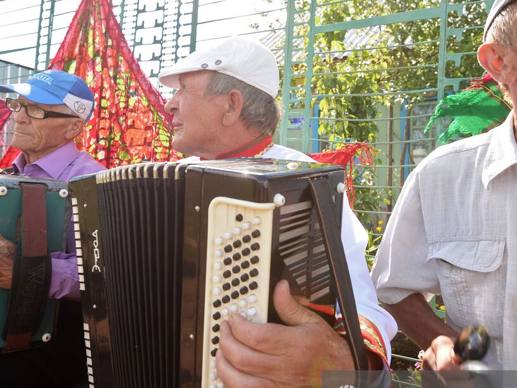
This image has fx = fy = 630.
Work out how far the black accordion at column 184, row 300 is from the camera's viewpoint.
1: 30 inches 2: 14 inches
1
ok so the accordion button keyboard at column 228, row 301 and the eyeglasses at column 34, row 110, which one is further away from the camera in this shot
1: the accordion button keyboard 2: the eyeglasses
2
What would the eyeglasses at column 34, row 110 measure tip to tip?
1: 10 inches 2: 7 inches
2
